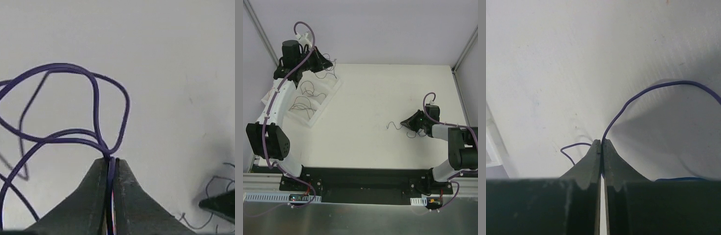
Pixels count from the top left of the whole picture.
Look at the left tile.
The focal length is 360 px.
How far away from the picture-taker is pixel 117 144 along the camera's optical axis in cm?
53.2

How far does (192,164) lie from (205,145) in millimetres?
52

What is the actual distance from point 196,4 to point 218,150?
0.30 metres

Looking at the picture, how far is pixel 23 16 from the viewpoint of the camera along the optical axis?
49.4cm

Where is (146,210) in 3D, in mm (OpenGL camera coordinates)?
(7, -23, -91)

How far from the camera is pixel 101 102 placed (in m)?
0.54

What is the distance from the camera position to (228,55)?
759 millimetres

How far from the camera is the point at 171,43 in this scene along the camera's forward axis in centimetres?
66.4

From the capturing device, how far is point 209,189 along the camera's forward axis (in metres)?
0.63

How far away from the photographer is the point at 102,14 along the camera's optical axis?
580 mm

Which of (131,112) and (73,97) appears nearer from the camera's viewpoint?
(73,97)

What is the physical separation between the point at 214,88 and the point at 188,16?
0.485 ft

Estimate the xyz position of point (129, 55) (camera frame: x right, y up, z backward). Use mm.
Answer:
(19, 100, -593)

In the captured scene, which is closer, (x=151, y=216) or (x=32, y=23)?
(x=151, y=216)

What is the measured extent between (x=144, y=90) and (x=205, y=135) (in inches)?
6.05

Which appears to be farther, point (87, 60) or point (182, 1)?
point (182, 1)

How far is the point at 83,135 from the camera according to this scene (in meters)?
0.51

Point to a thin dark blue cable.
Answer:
(58,105)
